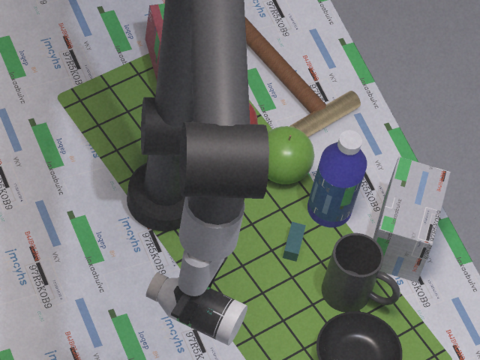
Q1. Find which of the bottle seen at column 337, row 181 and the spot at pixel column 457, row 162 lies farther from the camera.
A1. The spot at pixel column 457, row 162.

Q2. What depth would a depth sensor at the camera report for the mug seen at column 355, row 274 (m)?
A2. 2.26 metres.

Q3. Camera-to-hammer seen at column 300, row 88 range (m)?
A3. 2.50 metres.

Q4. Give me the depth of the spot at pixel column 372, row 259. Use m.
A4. 2.32 metres.

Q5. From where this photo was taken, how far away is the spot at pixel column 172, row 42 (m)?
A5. 2.13 metres.

